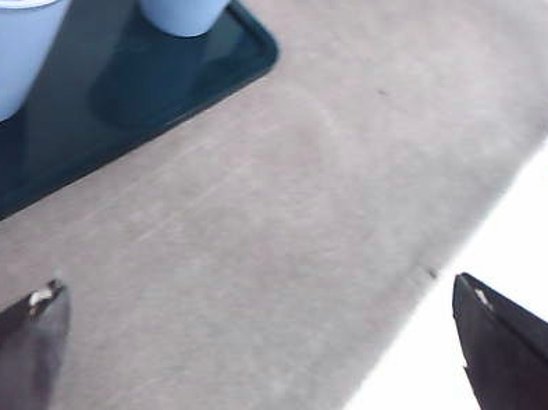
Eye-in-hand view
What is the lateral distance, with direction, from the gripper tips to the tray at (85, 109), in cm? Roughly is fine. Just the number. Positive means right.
-11
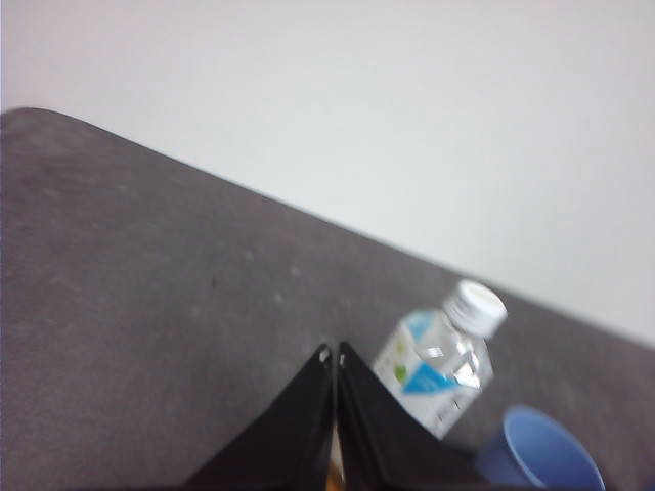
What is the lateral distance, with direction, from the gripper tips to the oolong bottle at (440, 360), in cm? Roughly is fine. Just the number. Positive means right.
+6
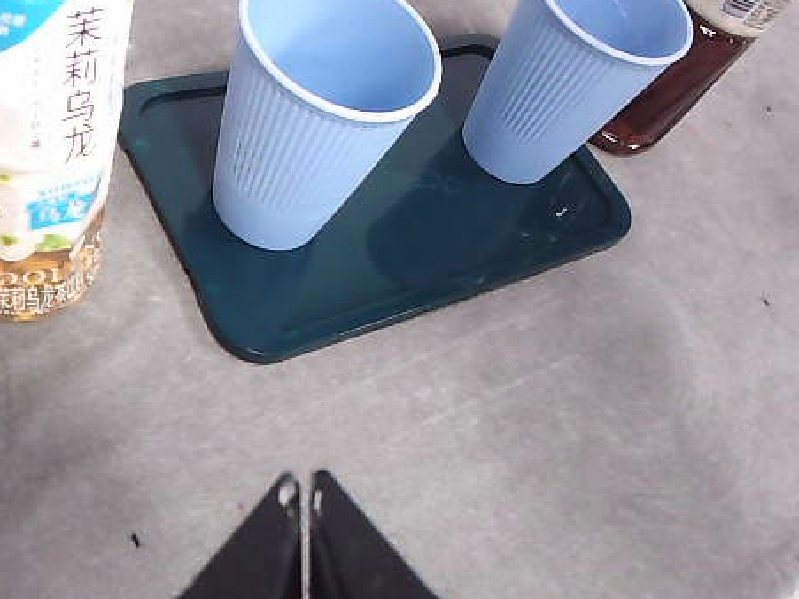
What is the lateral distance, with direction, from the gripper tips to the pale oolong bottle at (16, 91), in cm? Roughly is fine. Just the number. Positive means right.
-8
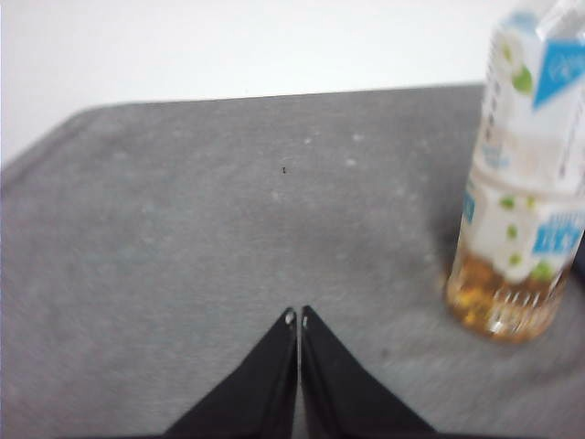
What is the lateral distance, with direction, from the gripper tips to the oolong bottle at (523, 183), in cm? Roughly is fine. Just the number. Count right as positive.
+11
